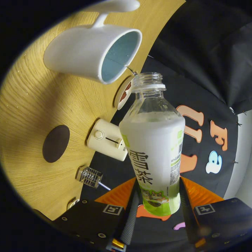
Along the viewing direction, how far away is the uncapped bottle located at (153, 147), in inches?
It's roughly 3.0 inches from the lens.

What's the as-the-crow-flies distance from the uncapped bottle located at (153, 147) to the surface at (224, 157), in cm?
I'd say 115.9 centimetres.

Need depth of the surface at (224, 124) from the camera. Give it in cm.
Approximately 86.0 centimetres.

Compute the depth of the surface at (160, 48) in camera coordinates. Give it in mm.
About 719 millimetres from the camera.

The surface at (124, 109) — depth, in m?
Close to 0.729 metres.

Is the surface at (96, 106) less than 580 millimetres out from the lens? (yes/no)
yes

